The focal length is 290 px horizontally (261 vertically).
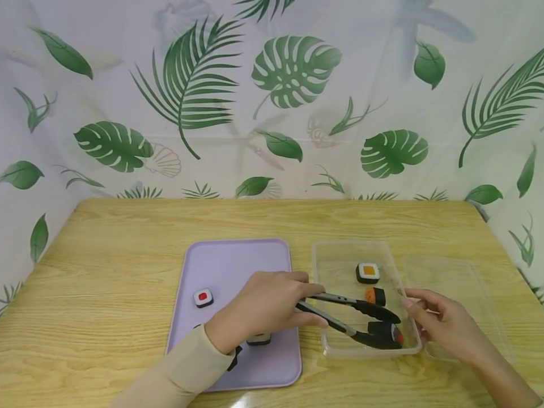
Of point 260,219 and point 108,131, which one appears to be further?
point 260,219

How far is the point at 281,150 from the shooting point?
627mm

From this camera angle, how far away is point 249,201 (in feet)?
2.45

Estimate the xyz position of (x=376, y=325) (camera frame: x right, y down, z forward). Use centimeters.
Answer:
(18.9, 24.4, 52.2)

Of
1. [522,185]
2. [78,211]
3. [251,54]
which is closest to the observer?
[251,54]

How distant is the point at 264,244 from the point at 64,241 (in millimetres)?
446

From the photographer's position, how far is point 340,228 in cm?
67.9

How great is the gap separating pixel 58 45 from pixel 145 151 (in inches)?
9.31

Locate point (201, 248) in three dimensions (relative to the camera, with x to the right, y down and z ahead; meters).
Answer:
(-0.148, 0.103, 0.621)

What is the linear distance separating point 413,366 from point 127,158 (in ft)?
2.32

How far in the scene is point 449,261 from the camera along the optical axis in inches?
24.04

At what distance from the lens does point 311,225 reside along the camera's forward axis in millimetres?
684

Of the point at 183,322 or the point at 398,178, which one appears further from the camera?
the point at 398,178

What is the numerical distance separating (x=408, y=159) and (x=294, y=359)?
495 millimetres

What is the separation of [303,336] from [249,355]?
0.319ft

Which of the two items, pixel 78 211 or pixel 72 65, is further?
pixel 78 211

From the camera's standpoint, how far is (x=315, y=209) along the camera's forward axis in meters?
0.72

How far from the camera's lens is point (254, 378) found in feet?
1.53

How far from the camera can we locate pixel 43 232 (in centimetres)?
62.9

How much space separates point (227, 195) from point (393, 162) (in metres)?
0.41

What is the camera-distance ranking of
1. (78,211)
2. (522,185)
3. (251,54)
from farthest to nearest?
(78,211) → (522,185) → (251,54)

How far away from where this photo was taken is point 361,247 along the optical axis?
24.70 inches

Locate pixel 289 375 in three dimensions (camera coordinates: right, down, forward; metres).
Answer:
(0.028, 0.298, 0.459)
